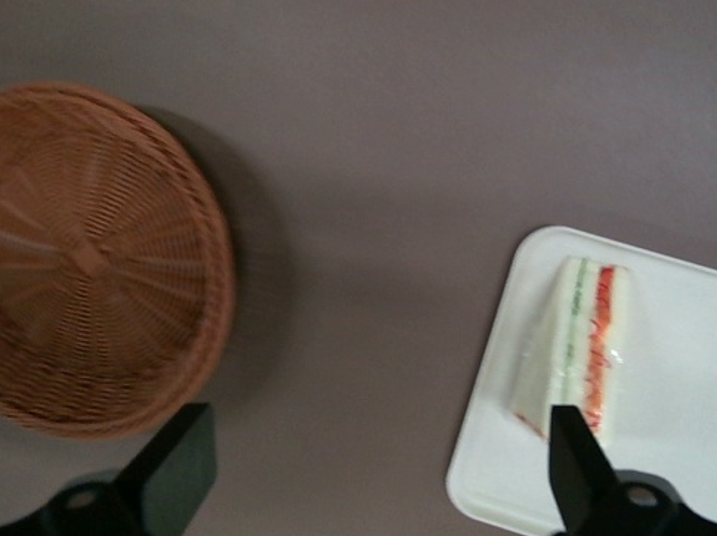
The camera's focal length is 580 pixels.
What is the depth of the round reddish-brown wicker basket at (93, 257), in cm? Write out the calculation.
Actual size ≈ 28.4 cm
Edge pixels: (94, 90), (94, 437)
Apparent size = 437 − 90 = 347 px
Distance from the camera = focal length × actual size / apparent size = 580 × 28.4 / 347 = 47.5 cm
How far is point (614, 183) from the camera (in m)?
0.447
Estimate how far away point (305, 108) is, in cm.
46.9
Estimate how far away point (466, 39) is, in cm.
44.6
